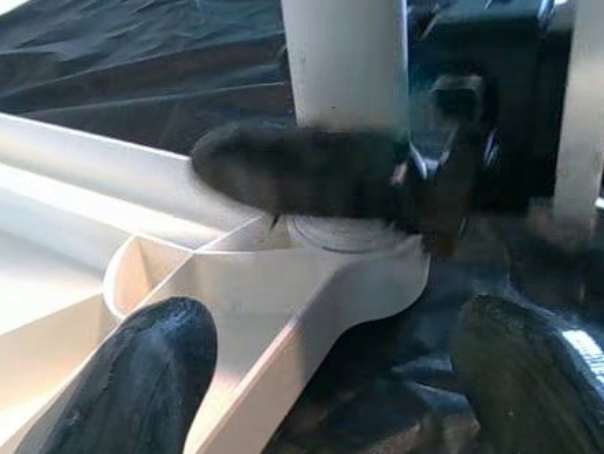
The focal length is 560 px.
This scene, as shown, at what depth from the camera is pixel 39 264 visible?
0.820 feet

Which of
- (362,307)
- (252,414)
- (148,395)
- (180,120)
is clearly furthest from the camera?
(180,120)

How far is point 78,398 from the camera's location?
0.07 meters

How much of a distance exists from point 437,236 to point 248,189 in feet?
0.18

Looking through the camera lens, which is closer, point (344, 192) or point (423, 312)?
point (344, 192)

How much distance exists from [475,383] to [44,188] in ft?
0.91

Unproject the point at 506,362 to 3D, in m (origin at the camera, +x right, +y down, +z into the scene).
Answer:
(0.030, 0.020, 0.082)

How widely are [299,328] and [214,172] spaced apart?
5.8 cm

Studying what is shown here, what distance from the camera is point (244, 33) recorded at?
44.8 centimetres

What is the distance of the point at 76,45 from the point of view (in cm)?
48.6

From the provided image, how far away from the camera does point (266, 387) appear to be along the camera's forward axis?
0.17 metres

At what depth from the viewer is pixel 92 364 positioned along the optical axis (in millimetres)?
75

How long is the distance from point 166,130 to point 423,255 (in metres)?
0.20

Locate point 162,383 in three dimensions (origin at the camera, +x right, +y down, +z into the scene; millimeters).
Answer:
(-19, 21, 74)

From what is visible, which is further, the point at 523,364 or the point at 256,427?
the point at 256,427

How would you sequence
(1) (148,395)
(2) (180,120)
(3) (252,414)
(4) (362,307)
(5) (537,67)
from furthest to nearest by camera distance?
(2) (180,120)
(4) (362,307)
(3) (252,414)
(5) (537,67)
(1) (148,395)

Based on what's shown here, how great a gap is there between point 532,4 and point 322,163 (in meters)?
0.06

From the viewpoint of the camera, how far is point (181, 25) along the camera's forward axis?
487mm

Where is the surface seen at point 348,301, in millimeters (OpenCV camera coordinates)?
(17, 27, 205)

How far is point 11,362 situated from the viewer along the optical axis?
0.19 m

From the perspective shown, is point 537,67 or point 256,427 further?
point 256,427

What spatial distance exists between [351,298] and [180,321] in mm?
122

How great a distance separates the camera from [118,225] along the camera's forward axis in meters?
0.23
